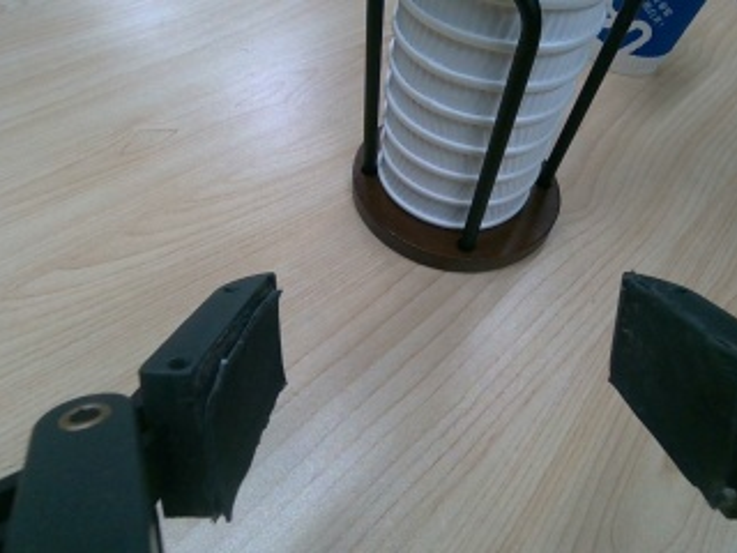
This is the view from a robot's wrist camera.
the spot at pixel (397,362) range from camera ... 0.204 meters.
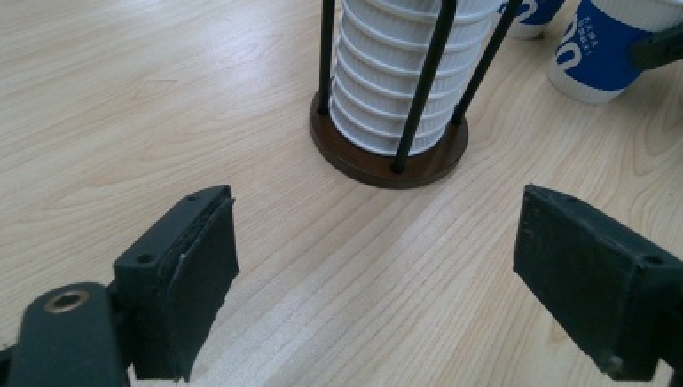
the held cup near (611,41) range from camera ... 0.276 meters.
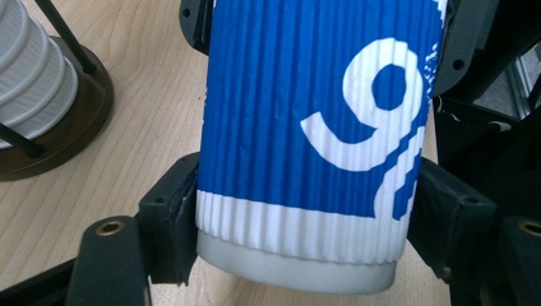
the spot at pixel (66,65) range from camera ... 0.169 meters.
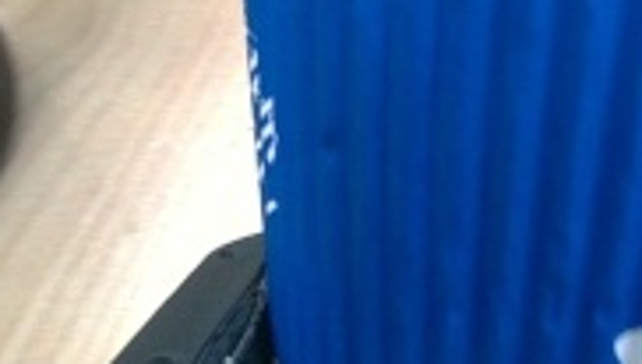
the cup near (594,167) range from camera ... 0.048 meters.
